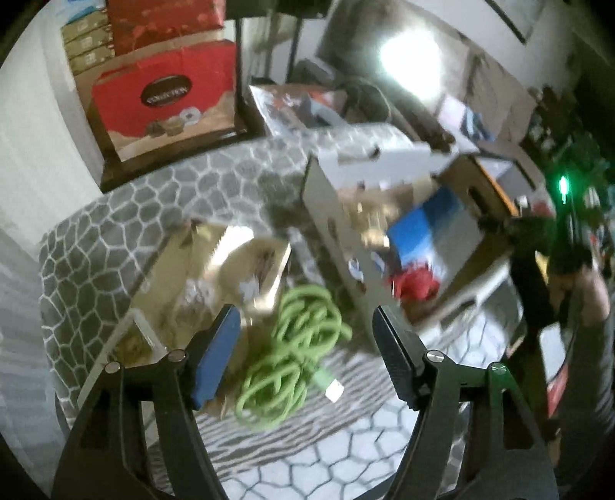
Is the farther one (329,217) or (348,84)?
(348,84)

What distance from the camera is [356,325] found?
19.8cm

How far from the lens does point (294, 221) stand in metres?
0.236

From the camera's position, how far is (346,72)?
0.704 metres

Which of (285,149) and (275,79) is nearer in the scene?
(285,149)

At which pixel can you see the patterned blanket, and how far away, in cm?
(127, 215), 20.2 cm

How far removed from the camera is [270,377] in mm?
139

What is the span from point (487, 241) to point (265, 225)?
0.300 meters

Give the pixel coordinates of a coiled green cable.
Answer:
(292, 354)

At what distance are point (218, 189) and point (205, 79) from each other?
1.209 ft

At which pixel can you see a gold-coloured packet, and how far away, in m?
(215, 269), 0.150 m

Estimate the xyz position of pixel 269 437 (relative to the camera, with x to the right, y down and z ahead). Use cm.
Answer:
(-2.8, 15.0, 14.2)

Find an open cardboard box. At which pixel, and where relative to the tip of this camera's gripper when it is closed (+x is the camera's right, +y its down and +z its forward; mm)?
(331, 215), offset (22, -62, 68)

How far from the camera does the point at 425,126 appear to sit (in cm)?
47.1

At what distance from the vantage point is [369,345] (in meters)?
0.191

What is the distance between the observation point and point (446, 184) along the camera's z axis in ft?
1.034

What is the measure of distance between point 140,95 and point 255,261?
0.484m

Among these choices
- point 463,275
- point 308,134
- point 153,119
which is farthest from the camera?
point 153,119

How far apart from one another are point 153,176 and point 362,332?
0.280 m

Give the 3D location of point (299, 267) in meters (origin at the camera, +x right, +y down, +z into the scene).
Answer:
(-0.005, 0.017, 0.215)

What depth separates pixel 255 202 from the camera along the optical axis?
0.238 m
